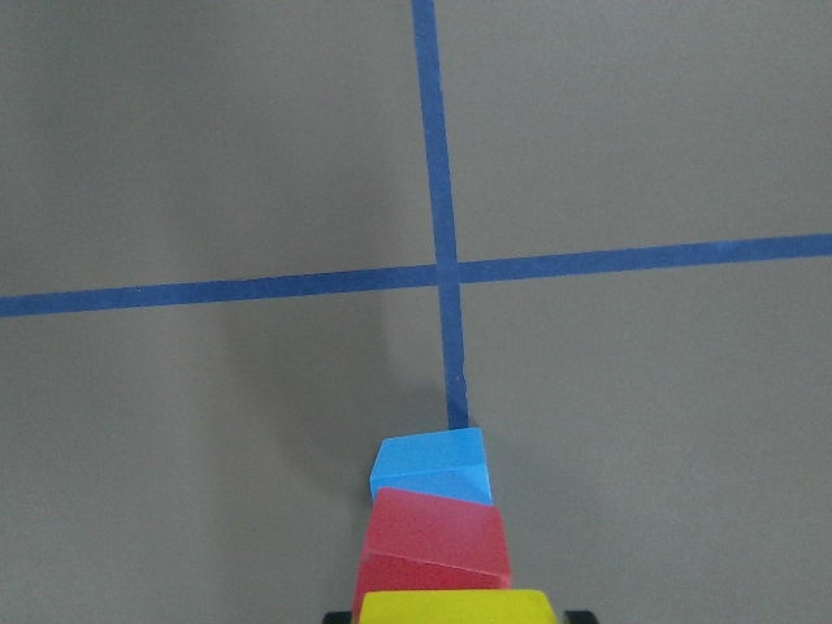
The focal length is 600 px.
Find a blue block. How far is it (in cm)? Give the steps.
Position in the image: (434, 466)
Endpoints: (373, 466), (486, 466)
Size in pixels = 486 − 373 = 113 px
Real size ≈ 4.8 cm
Distance from the camera = focal length × real size ÷ size in pixels = 600 × 4.8 ÷ 113 = 25.5 cm
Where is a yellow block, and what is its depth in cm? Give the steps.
Position in the image: (455, 606)
Endpoints: (363, 606), (551, 606)
Size in pixels = 551 − 363 = 188 px
Real size ≈ 4.9 cm
Distance from the camera = focal length × real size ÷ size in pixels = 600 × 4.9 ÷ 188 = 15.6 cm
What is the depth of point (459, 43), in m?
0.268
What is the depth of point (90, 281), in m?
0.289
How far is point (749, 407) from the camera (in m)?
0.283
